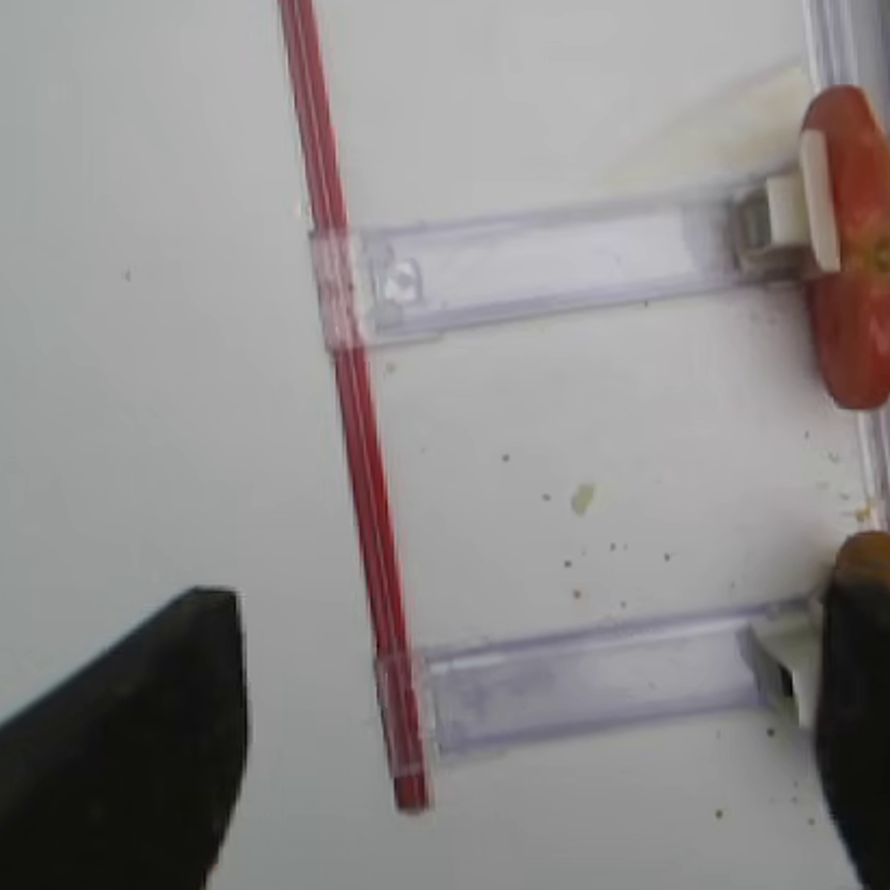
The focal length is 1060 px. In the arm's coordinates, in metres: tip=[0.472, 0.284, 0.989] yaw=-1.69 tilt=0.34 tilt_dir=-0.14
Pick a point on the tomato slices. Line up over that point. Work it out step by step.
Tomato slices: at (854, 250)
Spot straight below the gripper: (517, 480)
Gap right in the image ≈ 0.092 m
Gap up in the image ≈ 0.067 m
Image right, in the arm's axes = (cos(yaw), sin(yaw)) = (cos(-1.69), sin(-1.69)) = (-0.119, -0.993)
Image up, in the arm's axes = (-sin(yaw), cos(yaw)) = (0.993, -0.119)
Move = gap right * image right + gap up * image up = 0.092 * (-0.119, -0.993) + 0.067 * (0.993, -0.119) = (0.056, -0.099) m
Goal = tip + move = (0.472, 0.284) + (0.056, -0.099) = (0.528, 0.185) m
Length of the move = sqrt(0.056^2 + (-0.099)^2) = 0.114 m
Lined up before moving (within 0.02 m)? 0.114 >= 0.02, so no
